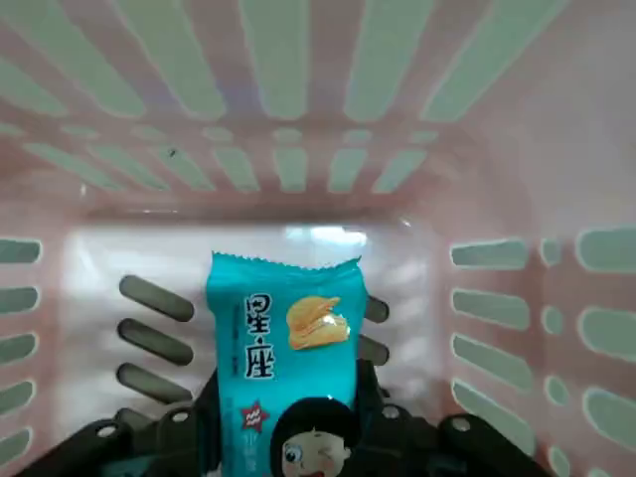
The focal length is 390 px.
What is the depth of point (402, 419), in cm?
10.2
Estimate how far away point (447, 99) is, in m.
0.07
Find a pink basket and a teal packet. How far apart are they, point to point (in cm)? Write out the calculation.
Pink basket: at (444, 141), depth: about 9.4 cm
Teal packet: at (288, 322), depth: about 12.0 cm
Gap across the image: about 6.4 cm
Depth gap = 12.0 - 9.4 = 2.6 cm
Total distance = sqrt(gap across the image^2 + depth gap^2) = sqrt(6.4^2 + 2.6^2) = 6.9 cm
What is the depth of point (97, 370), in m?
0.16
